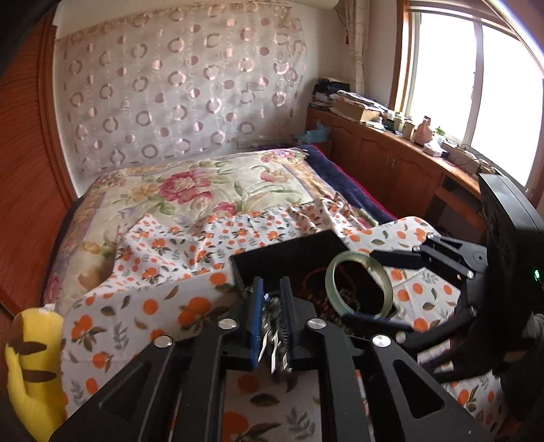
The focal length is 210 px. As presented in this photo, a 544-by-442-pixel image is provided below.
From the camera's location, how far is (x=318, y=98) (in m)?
1.800

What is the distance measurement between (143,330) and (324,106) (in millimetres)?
2181

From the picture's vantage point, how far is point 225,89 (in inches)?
59.52

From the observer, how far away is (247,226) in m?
0.739

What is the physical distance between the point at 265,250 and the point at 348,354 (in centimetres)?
16.5

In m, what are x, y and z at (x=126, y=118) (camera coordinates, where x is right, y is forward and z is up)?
(-1.250, 1.279, 0.969)

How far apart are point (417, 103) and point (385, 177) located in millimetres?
878

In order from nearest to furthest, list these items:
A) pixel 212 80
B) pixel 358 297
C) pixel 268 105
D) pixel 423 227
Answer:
pixel 358 297
pixel 423 227
pixel 212 80
pixel 268 105

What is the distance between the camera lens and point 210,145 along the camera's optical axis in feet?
5.921

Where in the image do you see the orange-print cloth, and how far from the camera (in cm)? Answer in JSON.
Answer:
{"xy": [142, 306], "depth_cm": 20.7}

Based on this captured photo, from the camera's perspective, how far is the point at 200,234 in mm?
657

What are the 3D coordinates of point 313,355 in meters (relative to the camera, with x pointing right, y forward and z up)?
(0.015, 0.066, -0.045)

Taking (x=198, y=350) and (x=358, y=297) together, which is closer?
(x=198, y=350)

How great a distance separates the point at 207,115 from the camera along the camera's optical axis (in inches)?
63.39

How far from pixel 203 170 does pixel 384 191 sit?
126.2cm

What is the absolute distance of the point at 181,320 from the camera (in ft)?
0.668

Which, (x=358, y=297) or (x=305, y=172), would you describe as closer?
(x=358, y=297)

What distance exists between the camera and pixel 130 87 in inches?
44.01

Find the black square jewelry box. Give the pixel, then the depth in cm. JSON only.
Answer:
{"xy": [289, 258], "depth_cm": 23.7}

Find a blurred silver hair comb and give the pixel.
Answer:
[276, 334]
